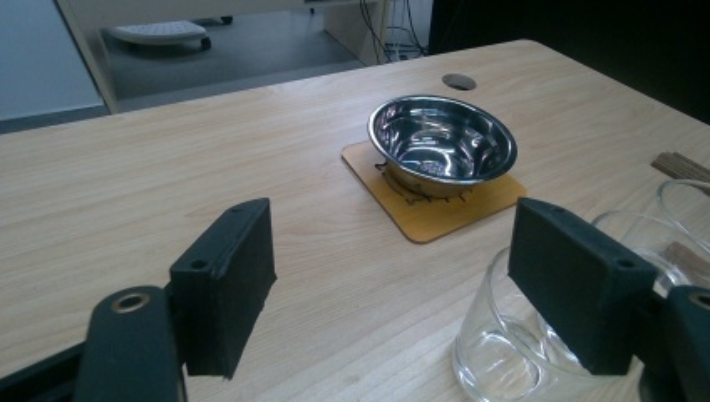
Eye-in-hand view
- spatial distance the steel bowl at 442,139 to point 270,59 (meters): 1.642
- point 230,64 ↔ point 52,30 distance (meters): 0.713
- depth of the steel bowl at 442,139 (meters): 0.372
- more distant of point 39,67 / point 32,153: point 39,67
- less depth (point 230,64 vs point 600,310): point 600,310
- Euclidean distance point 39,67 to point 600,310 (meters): 1.578
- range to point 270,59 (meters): 1.795
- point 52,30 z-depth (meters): 1.105
